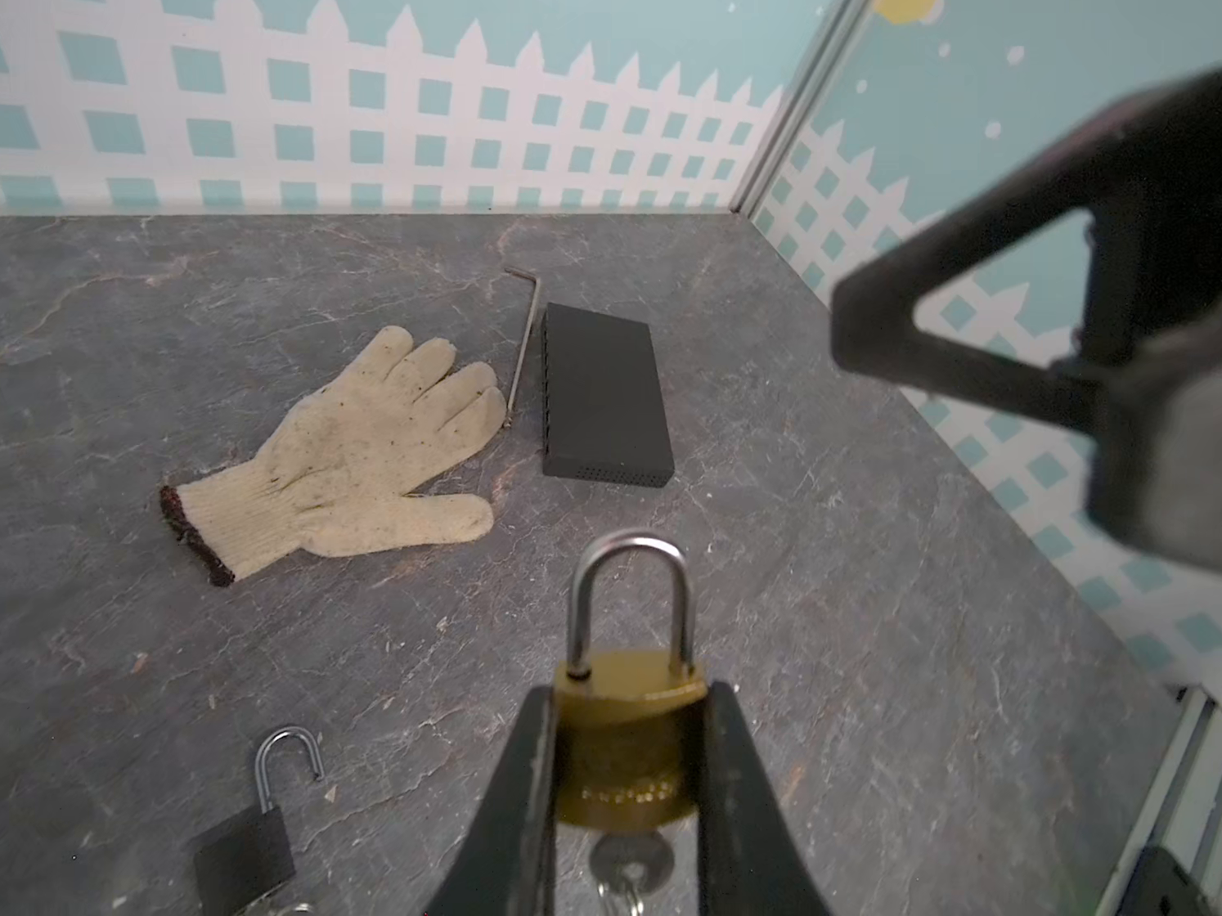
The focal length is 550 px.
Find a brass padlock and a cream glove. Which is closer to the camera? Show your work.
Brass padlock: pixel (630, 696), depth ≈ 8.0 cm
Cream glove: pixel (395, 423), depth ≈ 39.0 cm
Comparison: 8.0 < 39.0
Answer: brass padlock
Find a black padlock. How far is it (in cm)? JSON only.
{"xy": [243, 856], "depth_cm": 23.4}
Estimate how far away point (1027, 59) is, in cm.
55.1
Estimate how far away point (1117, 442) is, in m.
0.05
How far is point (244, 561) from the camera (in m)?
0.30
